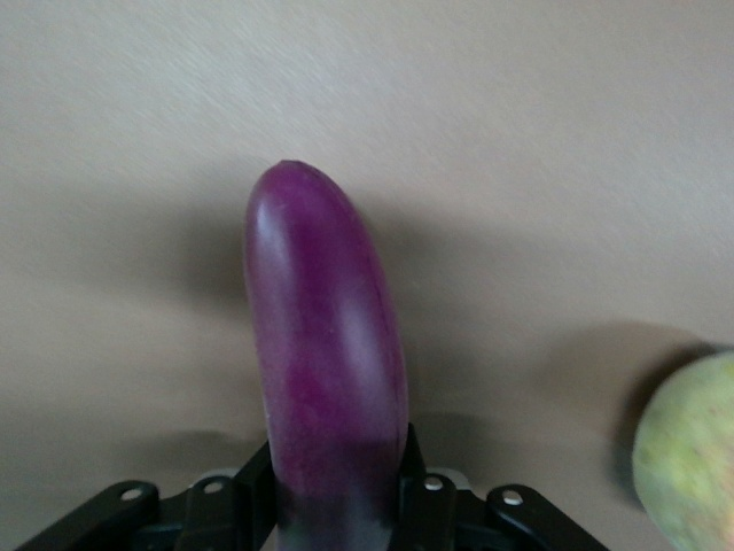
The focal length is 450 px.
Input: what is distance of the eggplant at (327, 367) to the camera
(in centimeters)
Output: 10.3 centimeters
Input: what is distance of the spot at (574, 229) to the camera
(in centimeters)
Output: 15.3 centimeters
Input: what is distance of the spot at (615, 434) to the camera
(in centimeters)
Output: 17.8 centimeters
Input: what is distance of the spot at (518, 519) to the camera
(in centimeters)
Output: 10.0 centimeters
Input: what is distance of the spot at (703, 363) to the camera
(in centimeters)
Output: 16.1 centimeters
